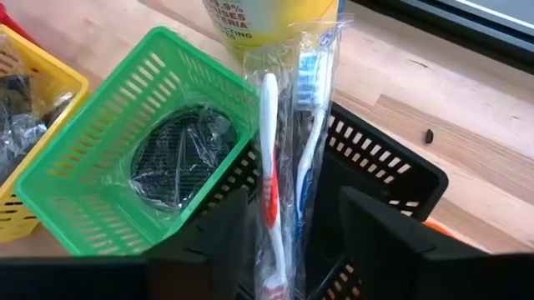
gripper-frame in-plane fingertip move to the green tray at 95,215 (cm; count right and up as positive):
(-14.4, -6.1)
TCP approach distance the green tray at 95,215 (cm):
7.6
